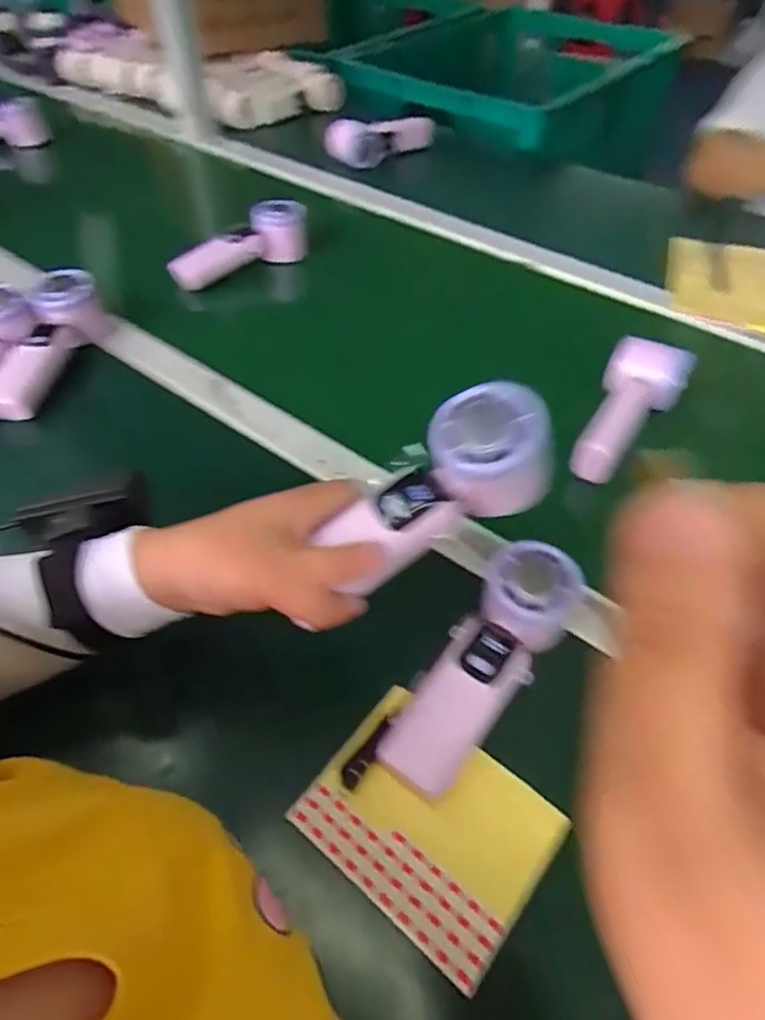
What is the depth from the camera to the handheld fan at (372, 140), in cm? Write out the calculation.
Opposite edges: (323, 145), (432, 142)
Actual span across the view ≈ 17.5 cm
Span in pixels = √((432 − 323)² + (145 − 142)²) = 109 px
Focal length ≈ 590 px
Distance from the camera = focal length × actual span ÷ span in pixels = 590 × 17.5 ÷ 109 = 94.7 cm
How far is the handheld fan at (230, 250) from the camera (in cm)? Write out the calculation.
Opposite edges: (167, 265), (307, 225)
Actual span across the view ≈ 17.9 cm
Span in pixels = √((307 − 167)² + (265 − 225)²) = 146 px
Distance from the camera = focal length × actual span ÷ span in pixels = 590 × 17.9 ÷ 146 = 72.3 cm
